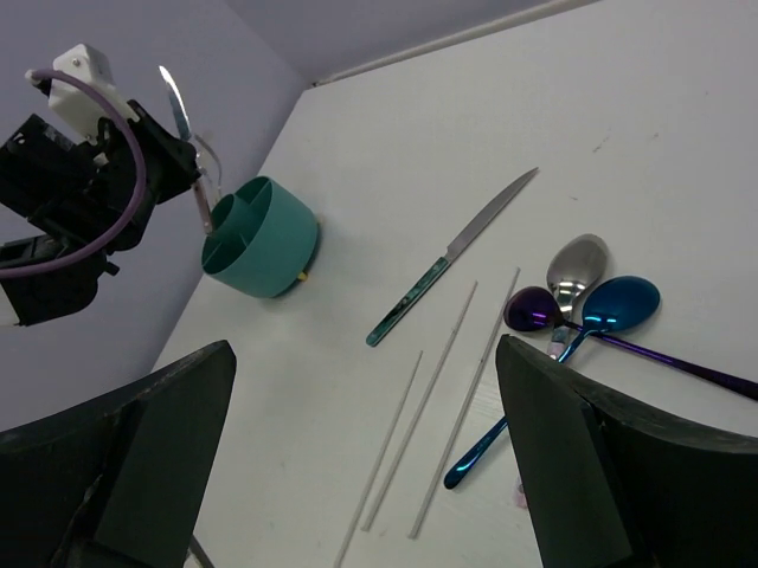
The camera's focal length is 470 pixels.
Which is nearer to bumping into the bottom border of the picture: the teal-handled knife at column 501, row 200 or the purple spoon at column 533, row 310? the purple spoon
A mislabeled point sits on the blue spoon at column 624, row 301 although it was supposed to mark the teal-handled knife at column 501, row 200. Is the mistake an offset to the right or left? right
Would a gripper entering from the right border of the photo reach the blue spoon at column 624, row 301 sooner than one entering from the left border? yes
